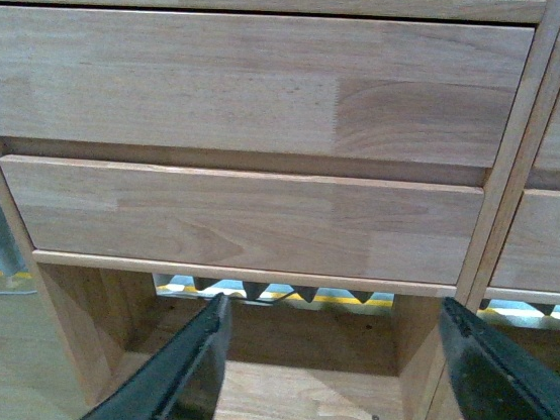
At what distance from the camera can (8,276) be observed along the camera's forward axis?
1174mm

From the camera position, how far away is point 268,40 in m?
0.368

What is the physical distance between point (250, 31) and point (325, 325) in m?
0.684

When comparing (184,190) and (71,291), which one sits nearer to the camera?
(184,190)

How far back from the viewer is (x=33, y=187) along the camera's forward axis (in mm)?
494

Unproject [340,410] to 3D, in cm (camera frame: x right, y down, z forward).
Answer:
(10.8, 36.2, 70.8)

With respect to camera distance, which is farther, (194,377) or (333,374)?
(333,374)

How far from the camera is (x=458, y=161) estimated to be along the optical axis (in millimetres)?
402

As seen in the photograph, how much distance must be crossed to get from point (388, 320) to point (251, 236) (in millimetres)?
545

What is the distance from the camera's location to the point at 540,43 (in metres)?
0.341

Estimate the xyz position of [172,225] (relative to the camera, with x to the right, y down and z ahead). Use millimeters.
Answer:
(-130, 19, 493)

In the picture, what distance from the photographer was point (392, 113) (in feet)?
1.262

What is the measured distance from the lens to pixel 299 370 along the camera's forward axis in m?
0.786

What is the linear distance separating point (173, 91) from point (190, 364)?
0.372 metres

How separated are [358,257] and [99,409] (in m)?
0.434

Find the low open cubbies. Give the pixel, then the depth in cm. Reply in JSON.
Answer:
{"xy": [308, 370], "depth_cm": 78.6}

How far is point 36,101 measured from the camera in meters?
0.434
